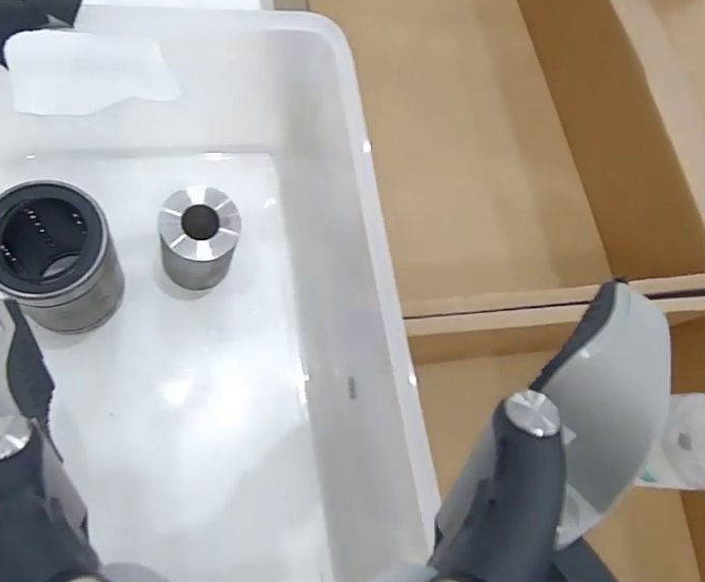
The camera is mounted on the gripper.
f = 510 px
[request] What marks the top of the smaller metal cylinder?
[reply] Its top face has bright streaks radiating out from the central hole.
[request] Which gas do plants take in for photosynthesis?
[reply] Carbon dioxide
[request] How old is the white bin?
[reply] The photo can't show how old the bin is.
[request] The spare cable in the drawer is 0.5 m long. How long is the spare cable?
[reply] The spare cable is 0.5 m long.
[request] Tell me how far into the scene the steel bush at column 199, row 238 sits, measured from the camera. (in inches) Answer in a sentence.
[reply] It's about 9.5 inches away.
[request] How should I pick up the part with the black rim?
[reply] Grip it gently around its outer metal wall and keep the inside clean.
